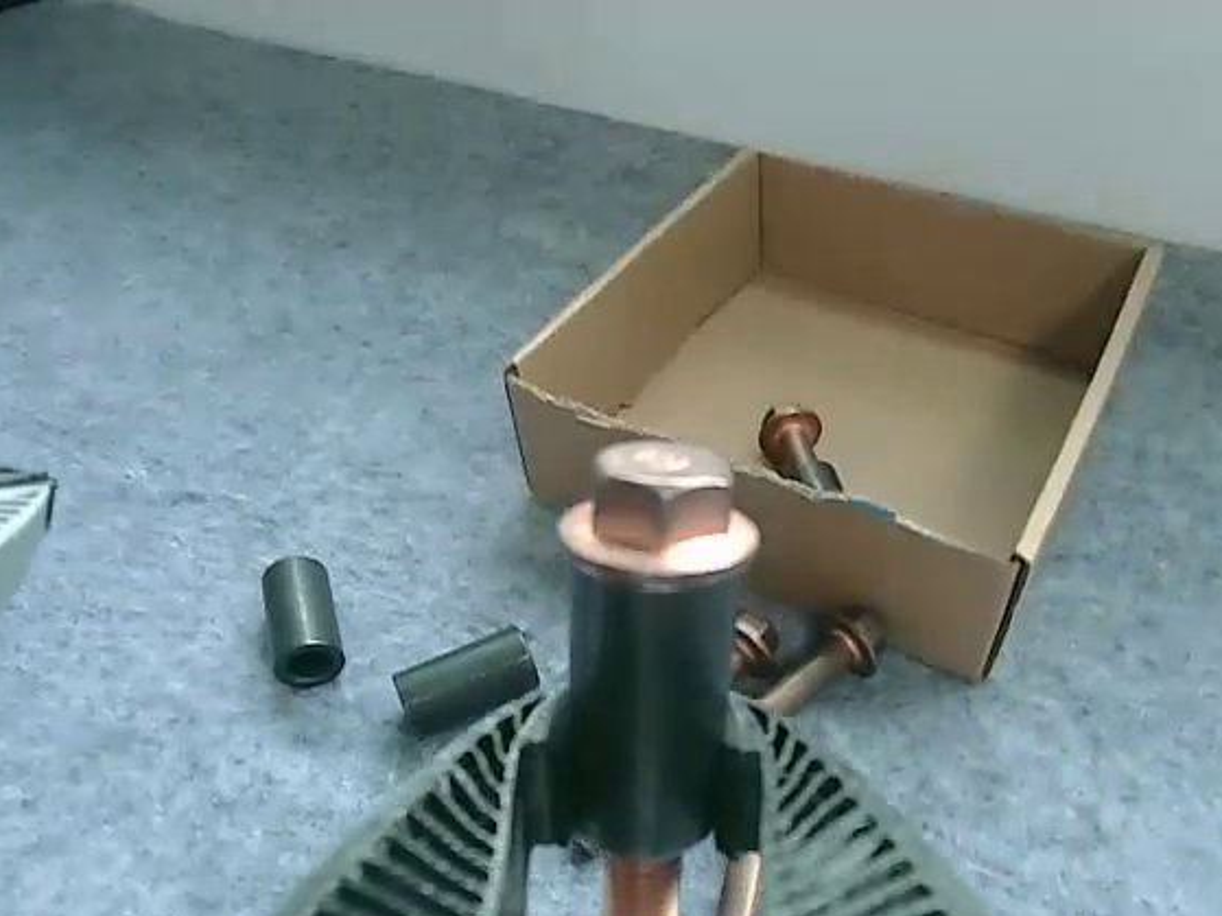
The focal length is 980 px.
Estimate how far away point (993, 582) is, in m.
0.236
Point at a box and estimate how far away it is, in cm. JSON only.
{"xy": [897, 578], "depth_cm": 25.2}
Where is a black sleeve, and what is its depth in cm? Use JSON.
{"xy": [641, 687], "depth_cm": 10.3}
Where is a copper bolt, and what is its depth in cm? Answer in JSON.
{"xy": [659, 517], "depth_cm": 9.6}
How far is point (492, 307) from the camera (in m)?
0.392
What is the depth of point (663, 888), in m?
0.117
